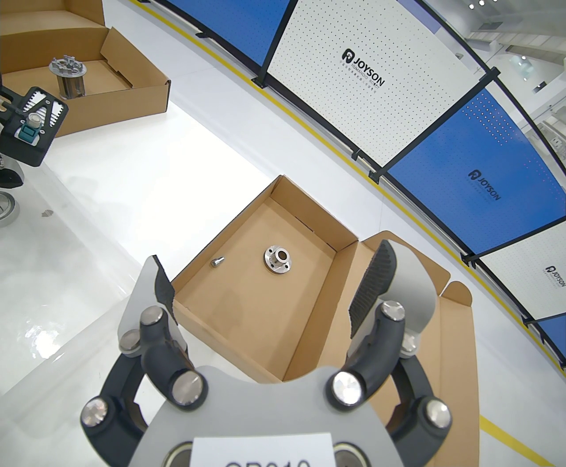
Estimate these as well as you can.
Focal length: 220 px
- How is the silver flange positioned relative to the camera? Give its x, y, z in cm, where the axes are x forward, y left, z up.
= (37.7, -0.4, -4.8)
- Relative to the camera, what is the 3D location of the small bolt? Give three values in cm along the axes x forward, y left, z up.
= (33.3, 8.9, -5.3)
